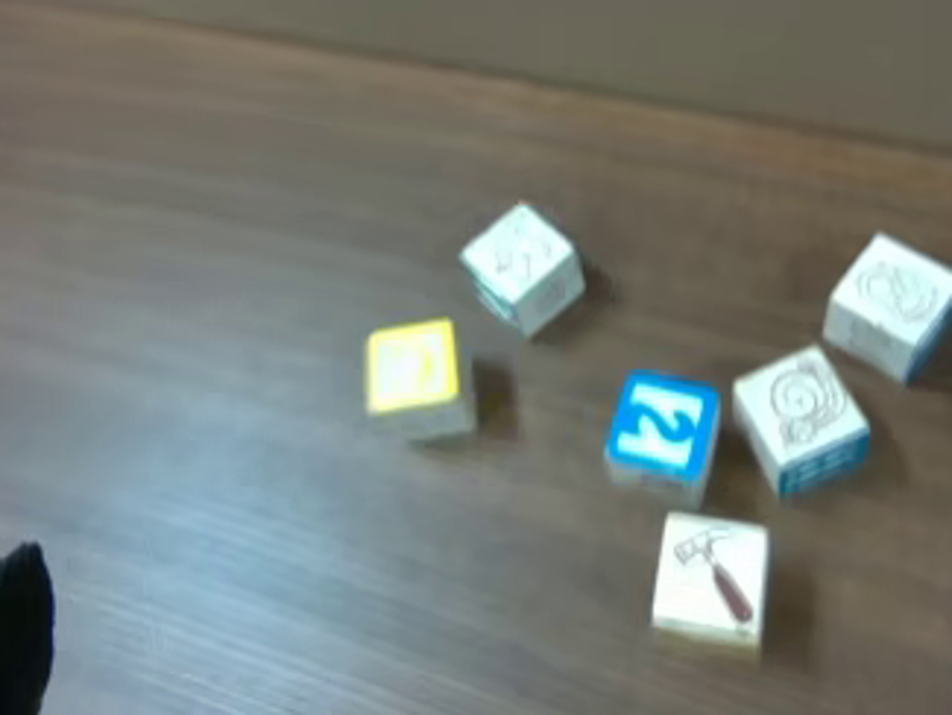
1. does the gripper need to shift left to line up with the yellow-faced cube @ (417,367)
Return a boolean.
True
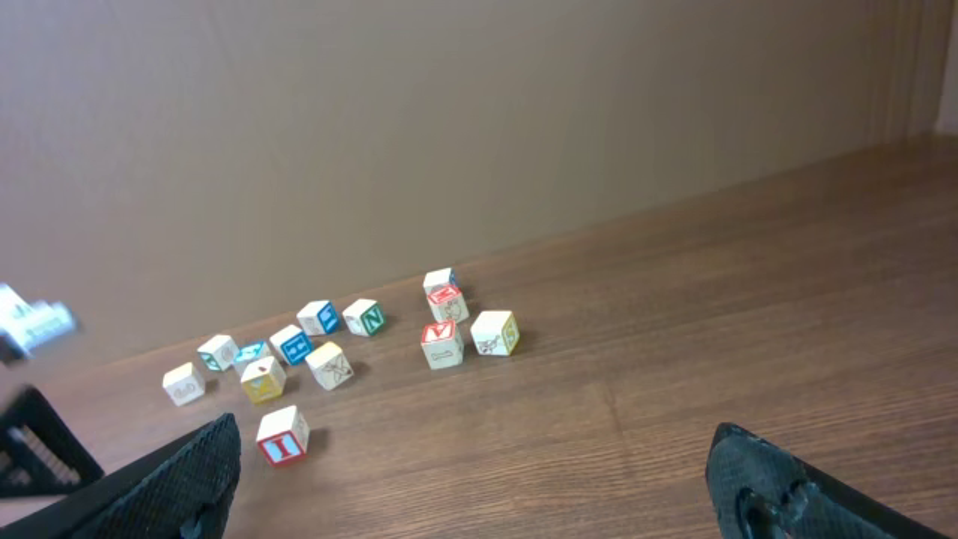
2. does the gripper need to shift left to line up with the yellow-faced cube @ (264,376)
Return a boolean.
True
